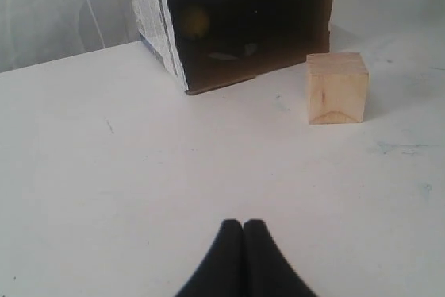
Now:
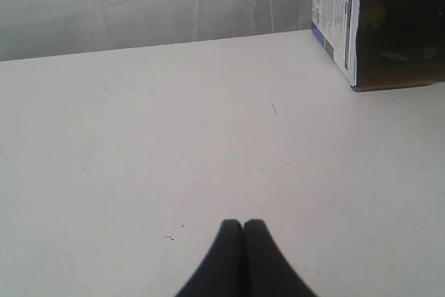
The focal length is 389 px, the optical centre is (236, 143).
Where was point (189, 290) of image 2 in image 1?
on the gripper
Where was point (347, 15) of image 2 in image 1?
[163, 24]
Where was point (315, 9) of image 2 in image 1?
[138, 20]
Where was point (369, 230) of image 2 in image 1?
[213, 225]
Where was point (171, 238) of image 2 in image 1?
[4, 296]
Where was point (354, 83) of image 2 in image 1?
[186, 88]
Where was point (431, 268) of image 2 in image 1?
hidden
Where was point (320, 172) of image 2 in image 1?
[163, 181]
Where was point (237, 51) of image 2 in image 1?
[66, 73]
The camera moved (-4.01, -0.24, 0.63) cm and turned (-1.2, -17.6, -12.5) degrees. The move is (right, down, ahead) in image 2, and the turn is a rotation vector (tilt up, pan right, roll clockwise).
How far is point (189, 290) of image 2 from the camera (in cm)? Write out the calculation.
In image 1: it moves with the camera, so can't triangulate
Depth by eye ~ 7.9 cm
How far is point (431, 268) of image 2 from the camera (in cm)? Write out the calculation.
In image 1: hidden, so can't triangulate
Depth by eye ~ 28.3 cm
